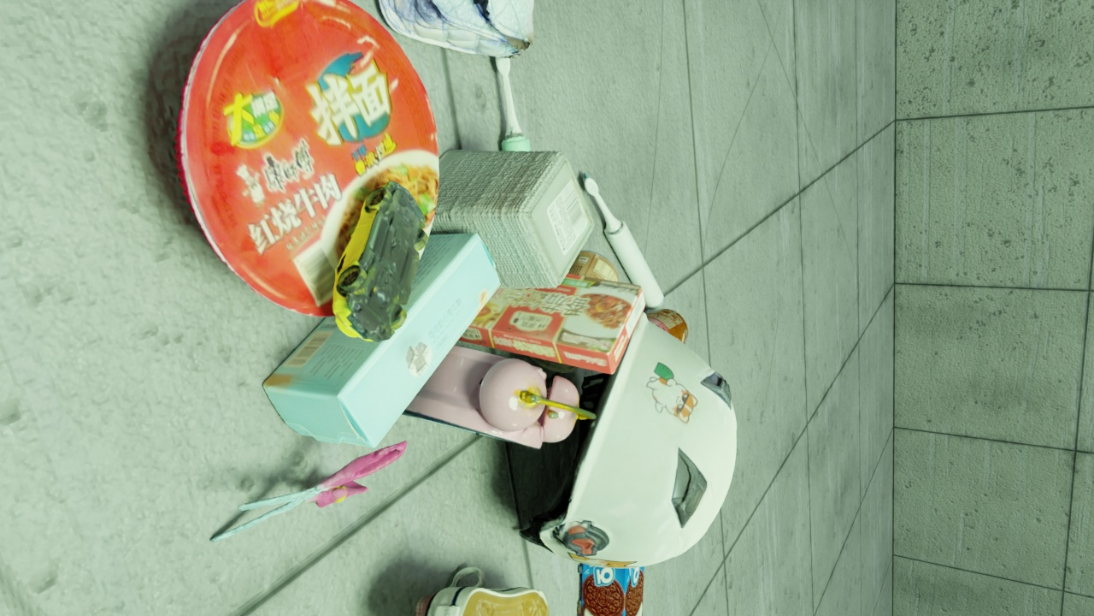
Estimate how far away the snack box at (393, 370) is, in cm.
55.1
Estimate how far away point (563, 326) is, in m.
0.629
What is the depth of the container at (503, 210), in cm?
62.0
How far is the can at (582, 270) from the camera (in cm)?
77.3
